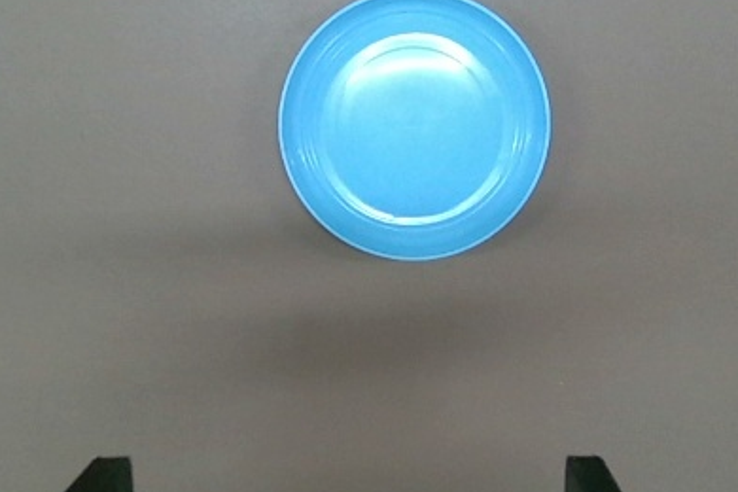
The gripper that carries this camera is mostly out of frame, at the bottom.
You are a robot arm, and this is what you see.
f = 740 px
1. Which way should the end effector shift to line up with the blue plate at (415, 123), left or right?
To reach the blue plate at (415, 123), the hand has to go right.
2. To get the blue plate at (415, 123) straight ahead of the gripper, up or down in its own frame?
In the gripper's frame, the vertical direction toward the blue plate at (415, 123) is up.
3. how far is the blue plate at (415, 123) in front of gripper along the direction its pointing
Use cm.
The forward offset of the blue plate at (415, 123) from the gripper's fingertips along the tool axis is 39.3 cm.
